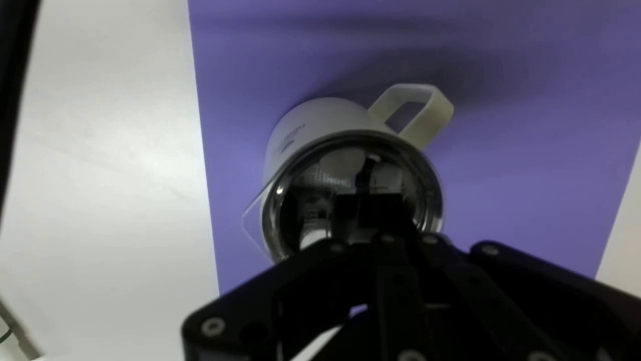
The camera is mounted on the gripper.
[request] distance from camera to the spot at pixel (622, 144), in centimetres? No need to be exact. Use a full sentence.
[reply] The distance between the lens and the spot at pixel (622, 144) is 28 cm.
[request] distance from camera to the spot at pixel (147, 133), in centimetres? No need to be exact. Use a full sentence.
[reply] The distance between the lens and the spot at pixel (147, 133) is 24 cm.
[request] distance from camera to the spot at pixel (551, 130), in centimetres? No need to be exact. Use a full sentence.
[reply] The distance between the lens and the spot at pixel (551, 130) is 27 cm.
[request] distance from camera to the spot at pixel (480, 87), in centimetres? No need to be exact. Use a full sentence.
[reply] The distance between the lens and the spot at pixel (480, 87) is 25 cm.
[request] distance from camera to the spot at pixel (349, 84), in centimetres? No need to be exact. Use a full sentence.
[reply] The distance between the lens and the spot at pixel (349, 84) is 24 cm.
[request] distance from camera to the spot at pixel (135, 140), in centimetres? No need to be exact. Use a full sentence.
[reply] The distance between the lens and the spot at pixel (135, 140) is 24 cm.
